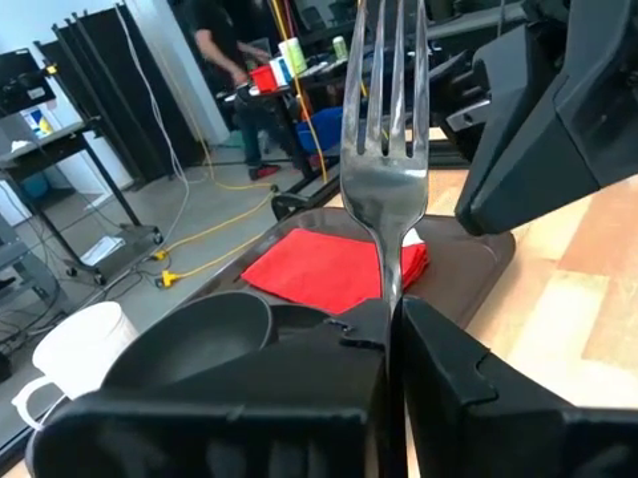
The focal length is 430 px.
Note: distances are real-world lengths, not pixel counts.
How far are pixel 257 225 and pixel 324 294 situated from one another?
107.06 inches

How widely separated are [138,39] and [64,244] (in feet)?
8.665

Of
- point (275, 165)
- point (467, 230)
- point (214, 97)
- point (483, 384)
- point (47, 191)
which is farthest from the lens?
point (214, 97)

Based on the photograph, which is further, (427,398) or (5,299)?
(5,299)

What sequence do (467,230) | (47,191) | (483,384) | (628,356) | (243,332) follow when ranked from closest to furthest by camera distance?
(483,384) → (467,230) → (628,356) → (243,332) → (47,191)

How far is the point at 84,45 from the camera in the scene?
453.6 cm

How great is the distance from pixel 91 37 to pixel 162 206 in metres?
1.918

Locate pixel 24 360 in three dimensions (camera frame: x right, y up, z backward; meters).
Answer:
(-1.839, -0.761, -2.732)

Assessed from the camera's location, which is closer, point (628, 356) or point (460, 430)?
point (460, 430)

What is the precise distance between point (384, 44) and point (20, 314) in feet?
12.960

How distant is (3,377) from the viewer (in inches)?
105.33

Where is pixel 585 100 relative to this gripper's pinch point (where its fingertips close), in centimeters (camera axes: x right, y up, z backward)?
(6.7, 6.2, -1.8)

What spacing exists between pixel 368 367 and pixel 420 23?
0.089m

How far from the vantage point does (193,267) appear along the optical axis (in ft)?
9.658

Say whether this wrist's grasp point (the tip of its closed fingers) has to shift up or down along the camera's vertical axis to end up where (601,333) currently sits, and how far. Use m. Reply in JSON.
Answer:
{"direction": "down", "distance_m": 0.054}

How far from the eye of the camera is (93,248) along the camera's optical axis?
12.069ft

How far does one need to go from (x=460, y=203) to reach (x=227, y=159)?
204.21 inches

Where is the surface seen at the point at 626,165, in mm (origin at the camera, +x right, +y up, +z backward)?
(99, 24, -134)

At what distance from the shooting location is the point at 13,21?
427.1 cm

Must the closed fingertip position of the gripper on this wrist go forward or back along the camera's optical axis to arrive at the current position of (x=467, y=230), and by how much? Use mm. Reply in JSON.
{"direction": "forward", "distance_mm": 33}

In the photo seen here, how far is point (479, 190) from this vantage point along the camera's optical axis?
0.455 ft

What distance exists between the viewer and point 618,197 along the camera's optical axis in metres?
0.460

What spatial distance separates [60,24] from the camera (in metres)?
4.472

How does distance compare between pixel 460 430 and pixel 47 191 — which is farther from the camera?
pixel 47 191

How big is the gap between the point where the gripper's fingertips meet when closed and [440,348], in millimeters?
35

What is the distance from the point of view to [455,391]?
0.199 ft

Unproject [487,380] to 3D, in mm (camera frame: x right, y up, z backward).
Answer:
(26, -22, -64)
